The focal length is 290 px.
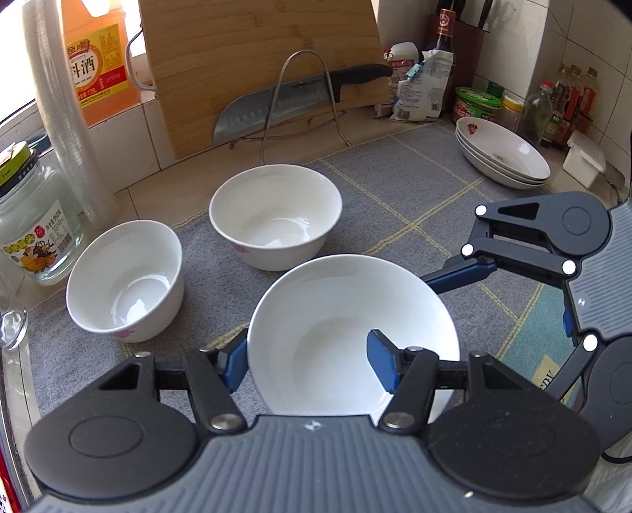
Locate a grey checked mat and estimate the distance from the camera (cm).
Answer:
(395,197), 33.9 cm

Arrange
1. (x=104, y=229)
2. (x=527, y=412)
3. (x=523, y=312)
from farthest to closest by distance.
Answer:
(x=104, y=229) → (x=523, y=312) → (x=527, y=412)

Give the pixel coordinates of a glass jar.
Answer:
[31,229]

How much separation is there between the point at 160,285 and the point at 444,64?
1.910ft

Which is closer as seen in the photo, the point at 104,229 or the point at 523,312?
the point at 523,312

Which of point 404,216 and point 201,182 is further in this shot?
point 201,182

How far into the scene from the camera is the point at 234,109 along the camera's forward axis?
0.956 feet

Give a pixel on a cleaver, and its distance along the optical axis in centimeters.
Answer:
(284, 104), 32.5 centimeters

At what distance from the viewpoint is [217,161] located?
38.2 cm

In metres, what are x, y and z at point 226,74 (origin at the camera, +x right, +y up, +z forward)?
(-0.099, 0.218, 0.274)

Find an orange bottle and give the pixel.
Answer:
(98,59)

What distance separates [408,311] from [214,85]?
0.304 metres

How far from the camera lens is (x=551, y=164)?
47.4 cm

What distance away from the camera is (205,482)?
37 mm

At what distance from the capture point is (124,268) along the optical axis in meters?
0.233

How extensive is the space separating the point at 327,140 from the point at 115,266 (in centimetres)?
34.0

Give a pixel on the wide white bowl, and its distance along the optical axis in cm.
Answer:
[340, 315], 17.5 cm

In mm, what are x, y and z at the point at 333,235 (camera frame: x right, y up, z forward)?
(21, 30, 294)

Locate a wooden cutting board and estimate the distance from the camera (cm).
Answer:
[256,59], 28.6 cm

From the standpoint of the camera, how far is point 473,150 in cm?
36.6

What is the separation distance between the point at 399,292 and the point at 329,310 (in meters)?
0.043

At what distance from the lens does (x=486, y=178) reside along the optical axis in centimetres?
38.9

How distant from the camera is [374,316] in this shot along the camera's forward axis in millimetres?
175
